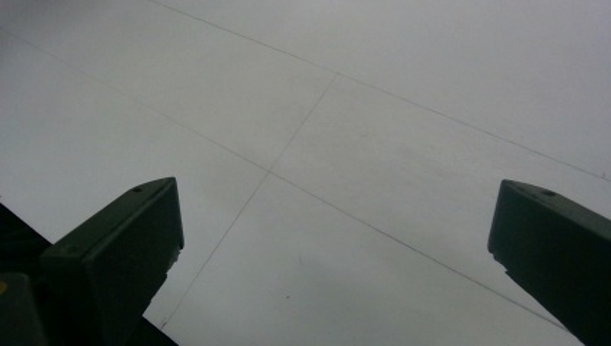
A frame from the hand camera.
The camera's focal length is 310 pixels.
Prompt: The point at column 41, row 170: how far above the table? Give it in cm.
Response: 0.0 centimetres.

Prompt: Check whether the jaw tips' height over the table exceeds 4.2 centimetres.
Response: Yep.

